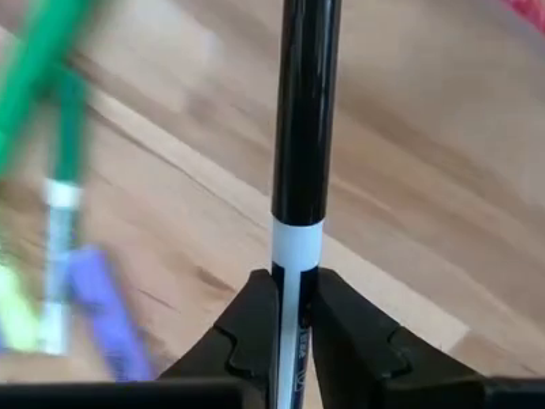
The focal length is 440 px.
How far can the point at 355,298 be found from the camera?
8.8 cm

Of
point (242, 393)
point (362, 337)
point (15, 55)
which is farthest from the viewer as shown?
point (15, 55)

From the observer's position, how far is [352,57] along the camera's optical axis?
16.5 cm

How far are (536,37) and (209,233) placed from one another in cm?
14.1

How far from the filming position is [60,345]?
8.46 inches

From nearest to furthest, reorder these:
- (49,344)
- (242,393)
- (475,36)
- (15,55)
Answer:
(242,393) → (475,36) → (15,55) → (49,344)

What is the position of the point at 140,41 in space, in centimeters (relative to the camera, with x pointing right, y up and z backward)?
(-5.4, 6.6, -17.8)

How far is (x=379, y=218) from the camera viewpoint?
0.177 metres

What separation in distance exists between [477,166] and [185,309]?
0.138m

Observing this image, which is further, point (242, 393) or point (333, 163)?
point (333, 163)

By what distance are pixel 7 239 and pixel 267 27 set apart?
16.3 cm

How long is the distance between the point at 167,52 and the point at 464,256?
0.143m

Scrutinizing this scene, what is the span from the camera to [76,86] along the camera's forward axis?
18.4 centimetres

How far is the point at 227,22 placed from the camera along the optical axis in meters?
0.170

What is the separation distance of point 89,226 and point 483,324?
0.177m

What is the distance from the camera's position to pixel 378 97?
167mm

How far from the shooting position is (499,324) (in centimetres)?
17.9

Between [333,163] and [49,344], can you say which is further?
[49,344]

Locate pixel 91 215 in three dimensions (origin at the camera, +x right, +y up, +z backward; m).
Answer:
(-0.085, -0.005, -0.202)

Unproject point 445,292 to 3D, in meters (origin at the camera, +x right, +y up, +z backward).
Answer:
(0.070, -0.036, -0.180)

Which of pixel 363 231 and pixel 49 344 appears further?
pixel 49 344

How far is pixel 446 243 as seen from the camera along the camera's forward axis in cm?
17.5

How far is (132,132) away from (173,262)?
2.40 inches
